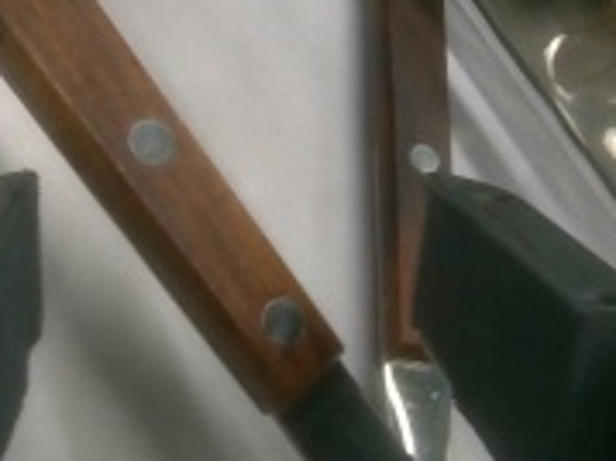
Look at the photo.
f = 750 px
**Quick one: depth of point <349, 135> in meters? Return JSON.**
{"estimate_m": 0.153}

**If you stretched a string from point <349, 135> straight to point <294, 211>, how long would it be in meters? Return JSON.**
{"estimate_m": 0.022}

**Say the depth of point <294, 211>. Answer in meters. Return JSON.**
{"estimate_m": 0.142}

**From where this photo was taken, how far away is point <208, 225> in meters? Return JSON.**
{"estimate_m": 0.092}

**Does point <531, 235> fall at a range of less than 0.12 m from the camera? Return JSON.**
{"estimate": true}

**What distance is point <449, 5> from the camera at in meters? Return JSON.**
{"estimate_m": 0.175}

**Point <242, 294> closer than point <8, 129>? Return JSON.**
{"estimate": true}

